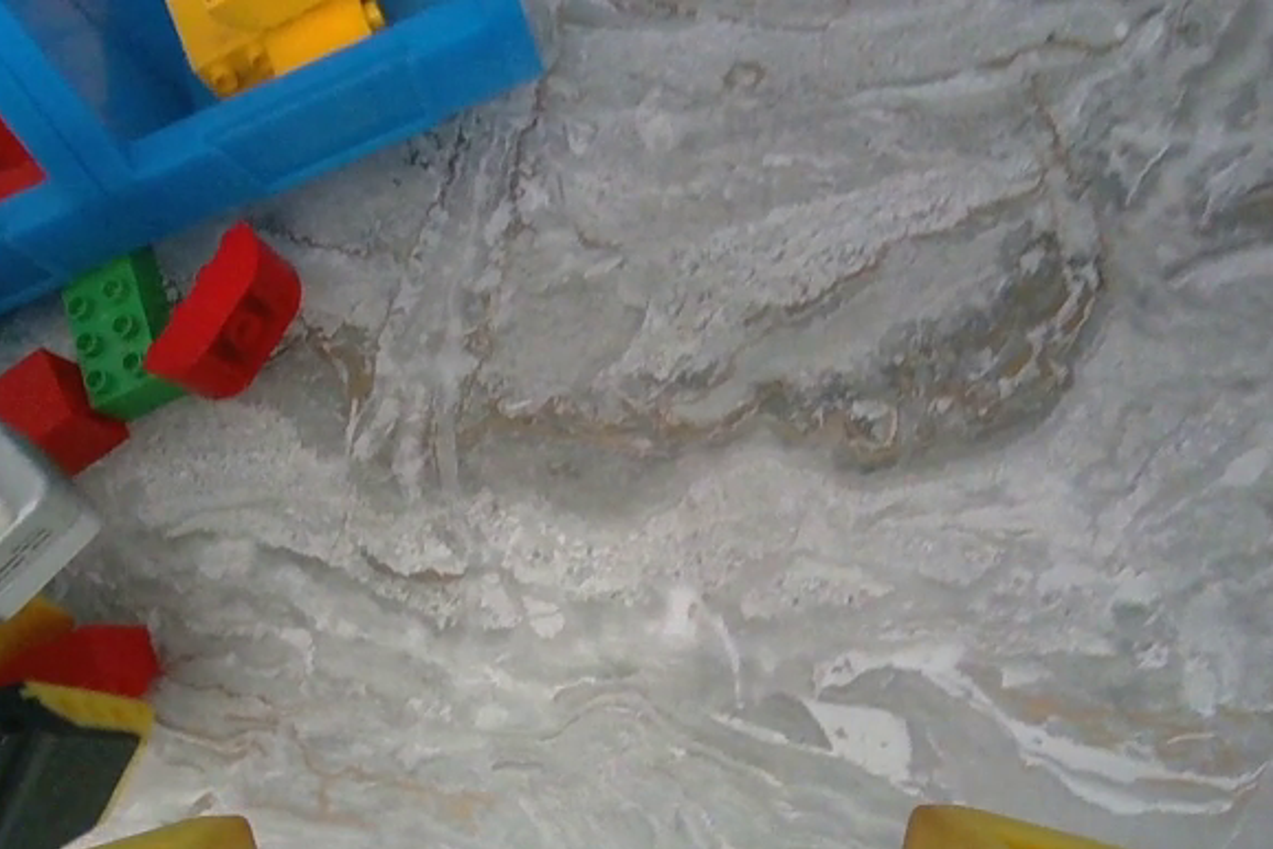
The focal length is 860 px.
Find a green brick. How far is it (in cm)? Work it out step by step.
Position in the image: (126, 328)
Edges: (105, 265), (145, 414)
Apparent span = sqrt((145 - 105)^2 + (414 - 265)^2) = 154 px
Real span: about 5.9 cm
Distance = focal length * real span / apparent span = 860 * 5.9 / 154 = 32.9 cm
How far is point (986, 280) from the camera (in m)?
0.282
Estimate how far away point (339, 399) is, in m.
0.321
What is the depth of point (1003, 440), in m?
0.273
